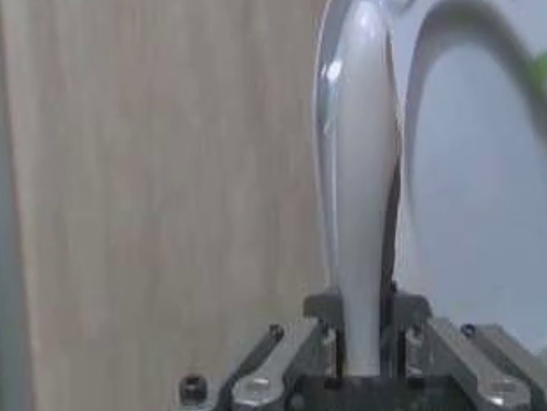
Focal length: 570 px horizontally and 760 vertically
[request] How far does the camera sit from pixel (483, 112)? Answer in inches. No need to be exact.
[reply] 25 in
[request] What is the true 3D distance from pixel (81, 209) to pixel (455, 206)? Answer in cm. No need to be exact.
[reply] 57 cm
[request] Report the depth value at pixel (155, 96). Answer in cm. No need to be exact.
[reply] 90 cm
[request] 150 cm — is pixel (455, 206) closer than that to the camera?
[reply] yes
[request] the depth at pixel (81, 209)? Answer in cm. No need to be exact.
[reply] 90 cm
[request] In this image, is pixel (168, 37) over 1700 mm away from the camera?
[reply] no
